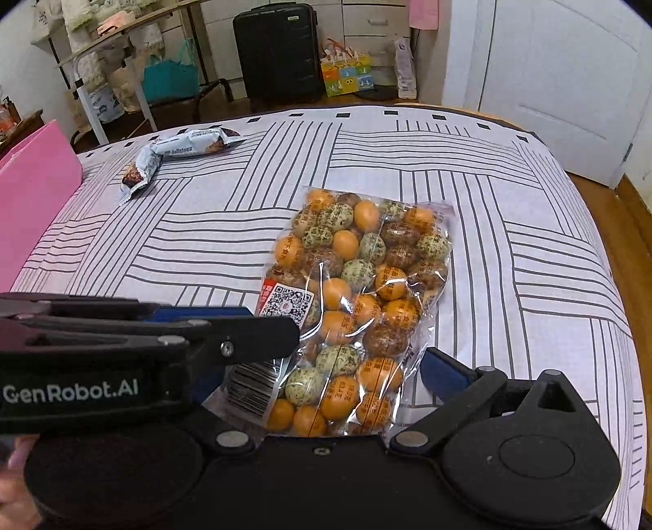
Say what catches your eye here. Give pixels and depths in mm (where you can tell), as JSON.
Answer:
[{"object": "striped cloth", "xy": [530, 245], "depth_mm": 178}, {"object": "pink box", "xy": [37, 204]}, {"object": "white door", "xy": [550, 82]}, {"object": "black suitcase", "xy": [281, 53], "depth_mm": 1090}]

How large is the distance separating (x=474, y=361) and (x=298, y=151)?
23.1 centimetres

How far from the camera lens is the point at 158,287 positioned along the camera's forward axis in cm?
18.9

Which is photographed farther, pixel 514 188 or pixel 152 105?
pixel 152 105

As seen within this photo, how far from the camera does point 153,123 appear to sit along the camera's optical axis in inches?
43.07

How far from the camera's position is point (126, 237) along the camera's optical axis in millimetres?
226

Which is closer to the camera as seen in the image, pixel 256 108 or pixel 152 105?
pixel 152 105

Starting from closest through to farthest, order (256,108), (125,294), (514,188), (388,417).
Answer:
(388,417) < (125,294) < (514,188) < (256,108)

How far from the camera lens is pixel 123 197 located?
0.265 meters

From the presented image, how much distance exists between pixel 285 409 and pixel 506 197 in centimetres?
22.3

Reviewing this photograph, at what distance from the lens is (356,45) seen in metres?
1.208

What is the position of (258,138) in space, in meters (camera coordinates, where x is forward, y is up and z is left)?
(0.296, 0.156, 0.069)

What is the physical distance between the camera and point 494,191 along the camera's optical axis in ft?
0.694

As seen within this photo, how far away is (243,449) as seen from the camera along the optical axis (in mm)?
52

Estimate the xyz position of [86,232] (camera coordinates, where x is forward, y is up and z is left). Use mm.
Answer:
(244, 53, 245)

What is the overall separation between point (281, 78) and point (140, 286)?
1.409 metres

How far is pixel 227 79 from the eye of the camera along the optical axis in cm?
134.2

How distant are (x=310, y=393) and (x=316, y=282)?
52 millimetres
